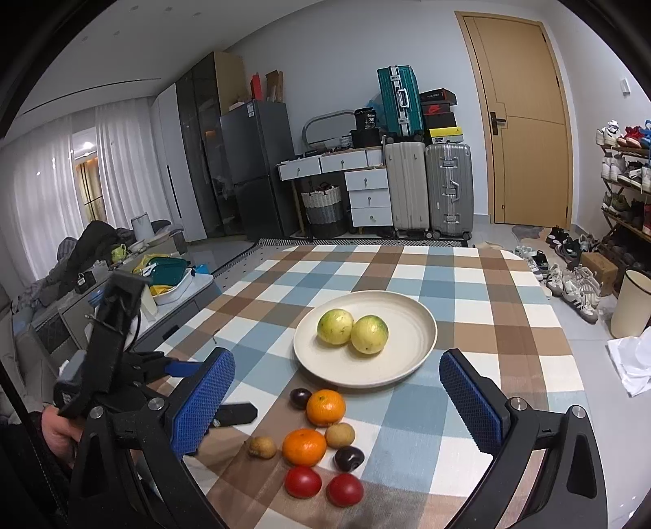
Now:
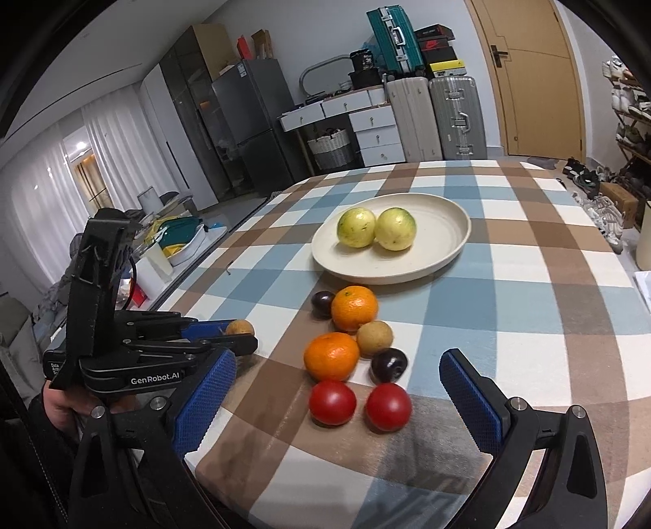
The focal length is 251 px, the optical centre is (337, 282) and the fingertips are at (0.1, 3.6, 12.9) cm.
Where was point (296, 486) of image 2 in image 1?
out of view
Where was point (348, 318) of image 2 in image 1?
[320, 418]
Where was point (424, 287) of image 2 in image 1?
[388, 391]
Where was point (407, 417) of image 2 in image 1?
[359, 498]
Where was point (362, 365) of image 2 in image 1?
[328, 454]
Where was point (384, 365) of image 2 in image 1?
[345, 459]
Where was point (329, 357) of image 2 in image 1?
[303, 451]
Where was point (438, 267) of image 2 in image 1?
[401, 378]
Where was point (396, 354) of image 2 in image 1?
[355, 451]
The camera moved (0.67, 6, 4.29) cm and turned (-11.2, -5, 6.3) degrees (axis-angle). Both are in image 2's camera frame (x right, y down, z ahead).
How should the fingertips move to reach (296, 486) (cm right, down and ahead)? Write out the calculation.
In image 1: out of view, so can't triangulate
Estimated depth: about 12.6 cm
Right of the camera: about -2.8 cm
Down from the camera: about 13.8 cm
Offset = (right, down, depth) - fingertips = (-2.8, 13.8, 12.6) - (0.1, 3.6, 12.9) = (-2.9, 10.2, -0.3) cm
Between the fingers? no
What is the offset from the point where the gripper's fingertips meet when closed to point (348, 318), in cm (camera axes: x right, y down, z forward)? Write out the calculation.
In image 1: (320, 418)
Lens distortion: too large to triangulate
Estimated depth: about 20.3 cm
Right of the camera = (x - centre x) * depth / focal length = (348 - 337) * 20.3 / 251 = 0.9 cm
Down from the camera = (y - centre y) * depth / focal length = (318 - 282) * 20.3 / 251 = 2.9 cm
Offset = (right, down, depth) - fingertips = (0.9, 2.9, 20.3) - (0.1, 3.6, 12.9) = (0.8, -0.7, 7.4) cm
Between the fingers? no
